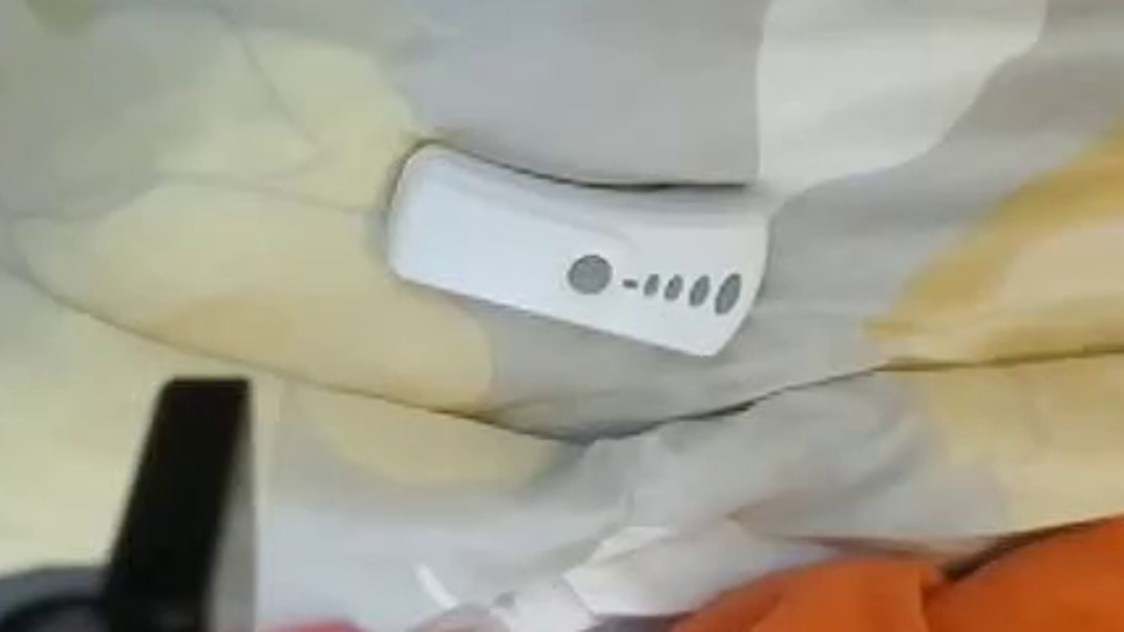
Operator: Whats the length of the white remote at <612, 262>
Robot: 13.2 cm
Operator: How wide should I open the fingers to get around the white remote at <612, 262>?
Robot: 4.9 cm
